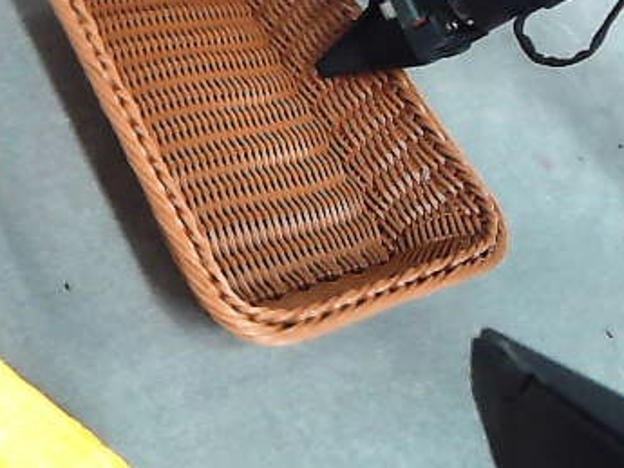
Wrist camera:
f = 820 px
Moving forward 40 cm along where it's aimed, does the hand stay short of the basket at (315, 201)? no
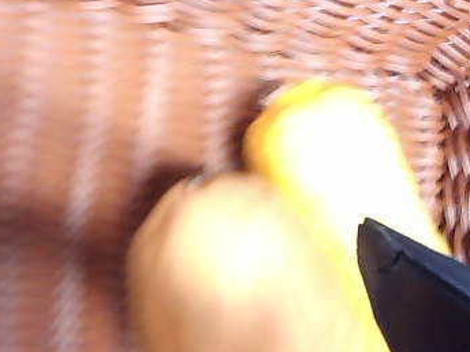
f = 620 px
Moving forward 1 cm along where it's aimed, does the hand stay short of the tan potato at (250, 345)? yes
